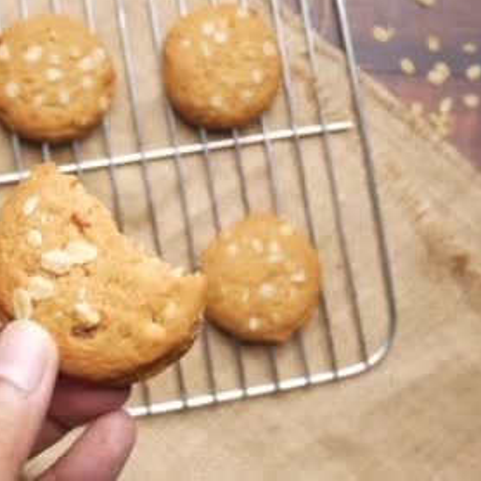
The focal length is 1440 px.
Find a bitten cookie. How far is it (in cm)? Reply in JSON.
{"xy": [89, 282], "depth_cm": 43.1}
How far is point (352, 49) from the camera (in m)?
0.593
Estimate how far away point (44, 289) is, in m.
0.430
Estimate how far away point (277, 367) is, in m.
0.581
